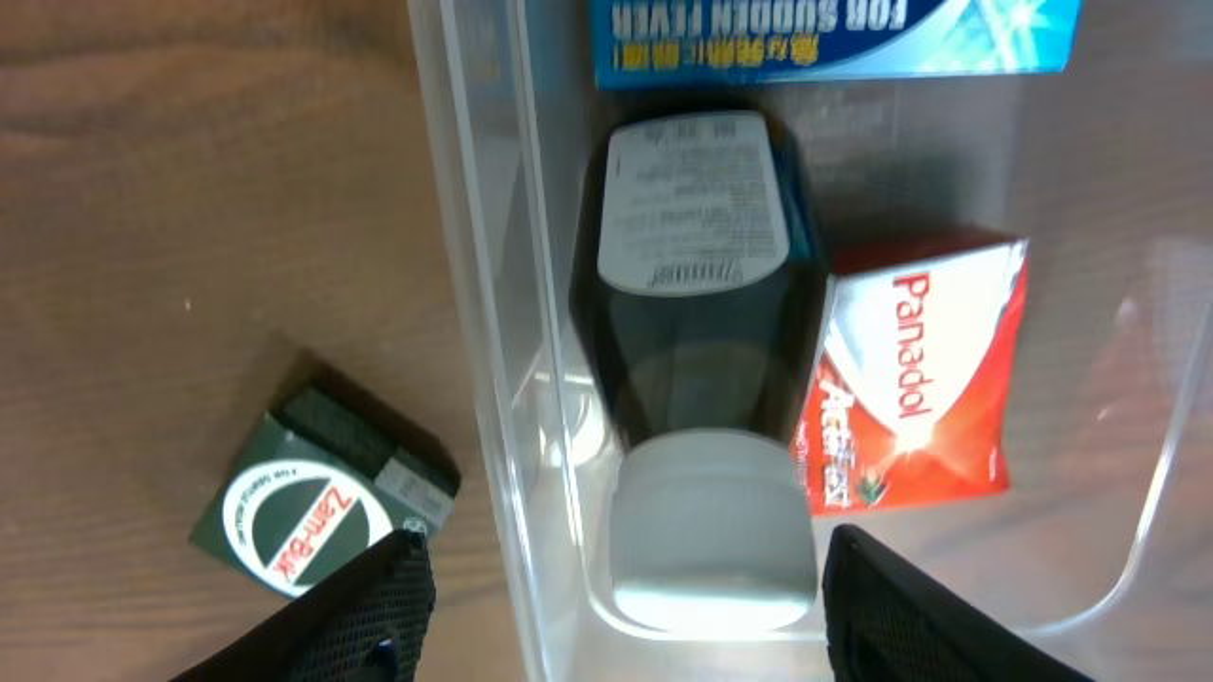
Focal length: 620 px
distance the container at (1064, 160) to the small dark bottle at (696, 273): 12.6 centimetres.
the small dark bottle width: 3.8 centimetres.
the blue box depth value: 13.0 centimetres.
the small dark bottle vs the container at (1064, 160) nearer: The small dark bottle.
